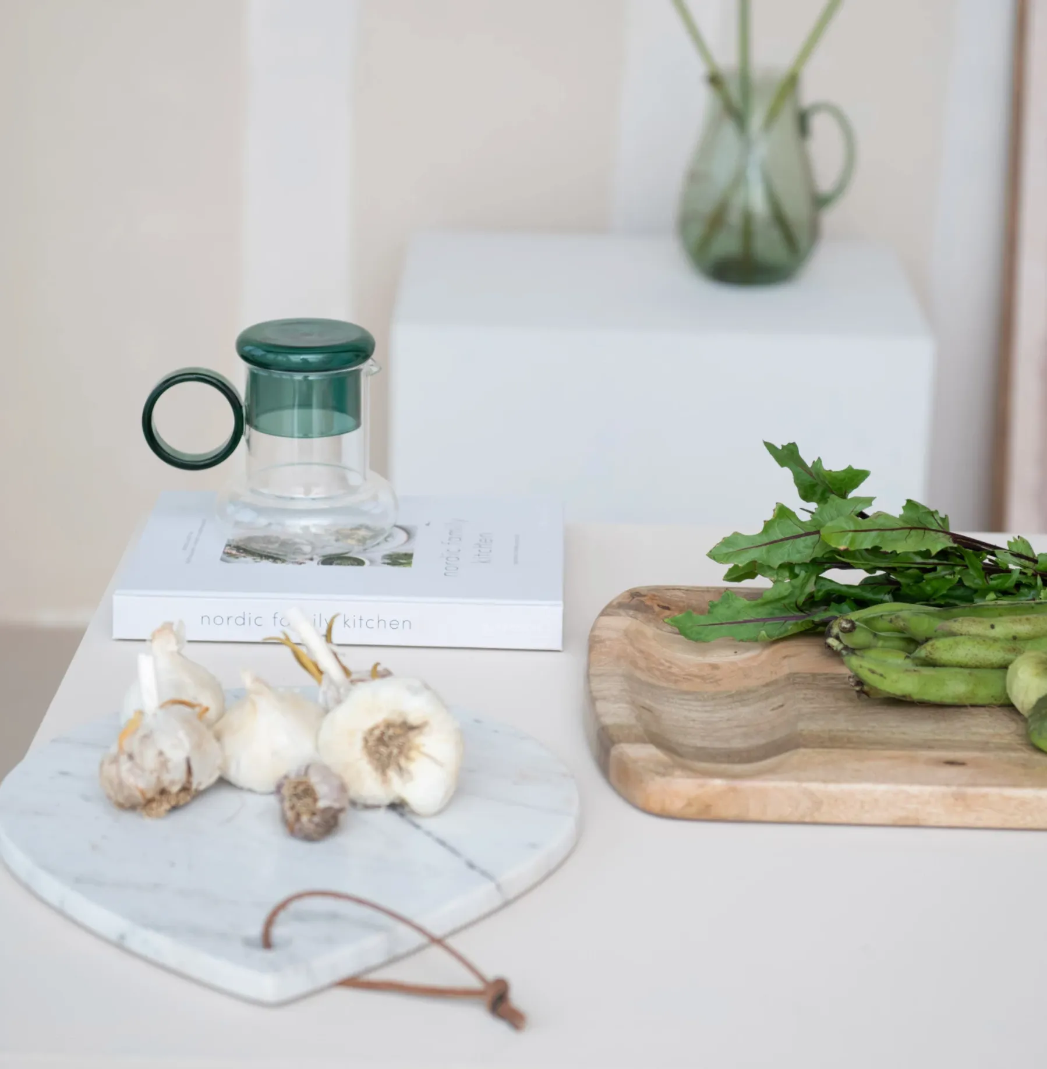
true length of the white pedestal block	0.49 m.
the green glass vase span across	0.14 m.
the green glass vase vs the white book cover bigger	The white book cover.
